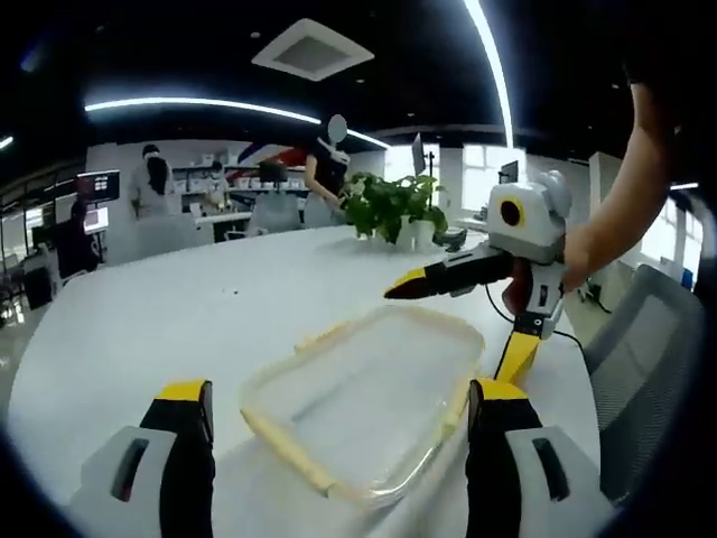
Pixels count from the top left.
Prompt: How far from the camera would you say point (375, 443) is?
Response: 14.7 cm.

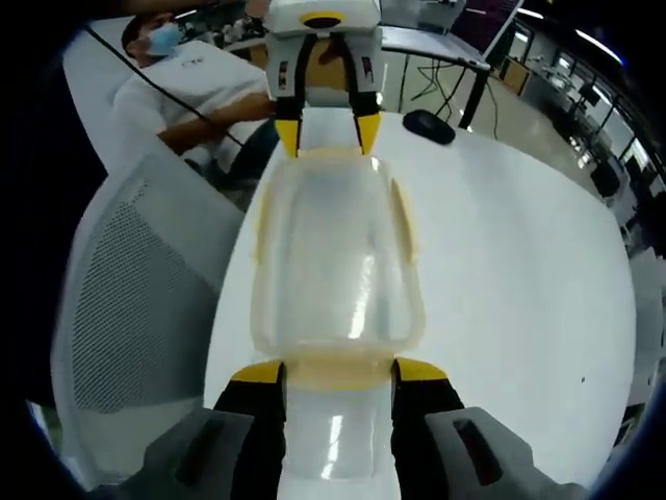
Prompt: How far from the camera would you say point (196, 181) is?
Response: 21.3 cm.

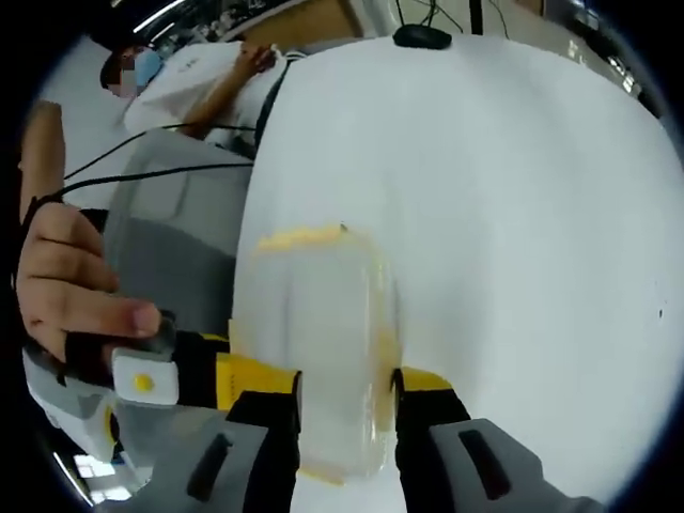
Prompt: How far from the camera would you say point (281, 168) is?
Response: 25.4 cm.

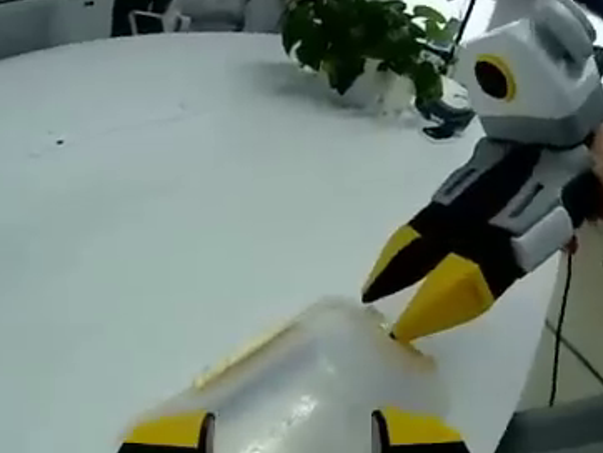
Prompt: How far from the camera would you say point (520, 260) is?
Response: 14.2 cm.

